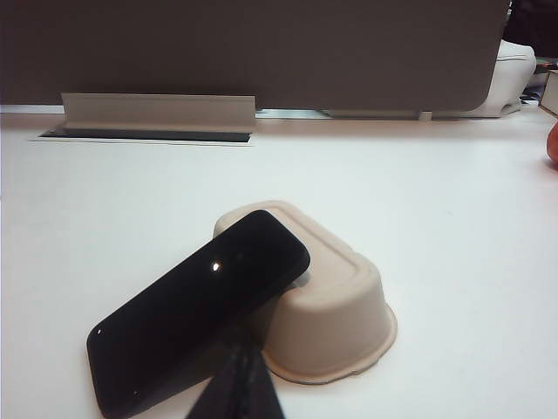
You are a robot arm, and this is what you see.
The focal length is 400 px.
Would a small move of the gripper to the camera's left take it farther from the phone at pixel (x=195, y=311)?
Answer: no
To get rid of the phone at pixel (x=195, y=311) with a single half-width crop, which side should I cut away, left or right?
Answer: left
